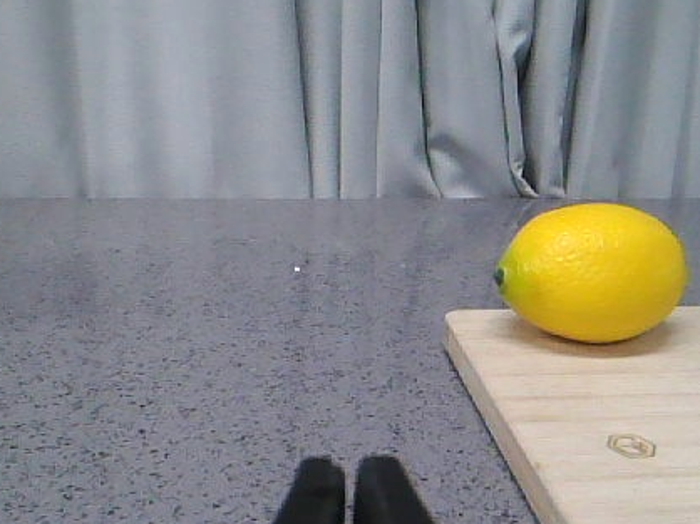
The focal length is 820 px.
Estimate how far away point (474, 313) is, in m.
0.42
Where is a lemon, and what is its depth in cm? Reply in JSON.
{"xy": [590, 272], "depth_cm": 35.4}
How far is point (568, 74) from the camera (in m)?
0.71
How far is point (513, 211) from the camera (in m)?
0.70
